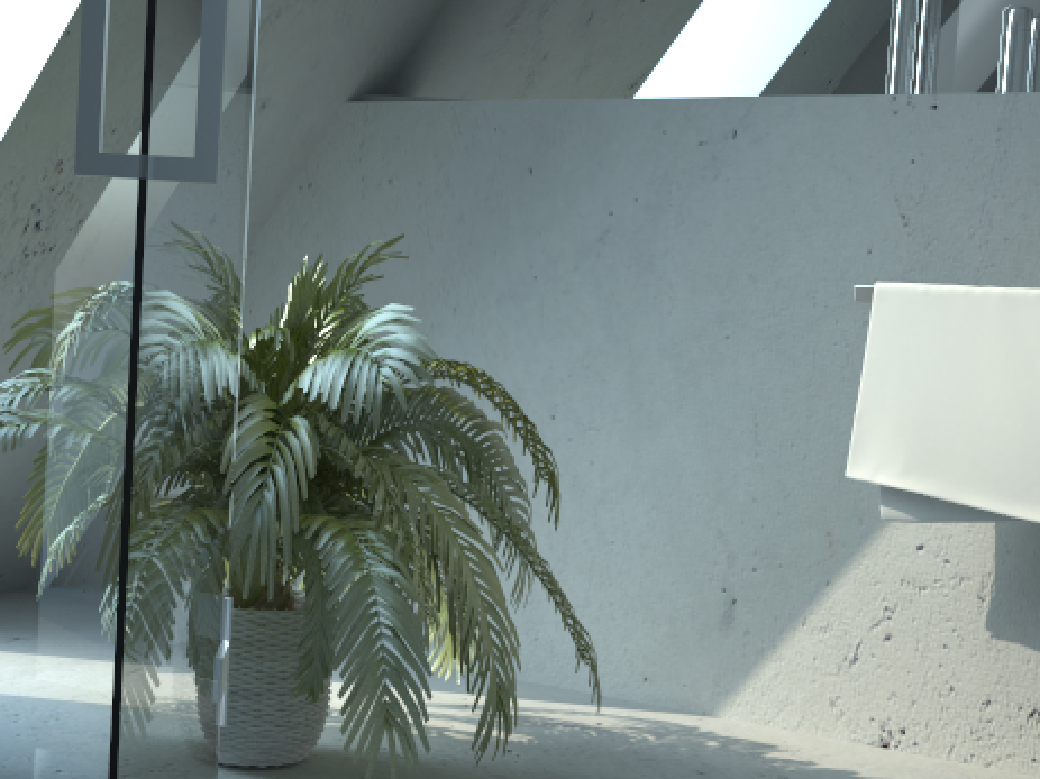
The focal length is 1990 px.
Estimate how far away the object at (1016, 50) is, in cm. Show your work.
Endpoints: (1019, 6), (1019, 92)
Physical size: about 15.6 cm
Size in the image = 92 - 6 = 86 px
Depth = focal length * physical size / size in the image = 1990 * 15.6 / 86 = 361.0 cm
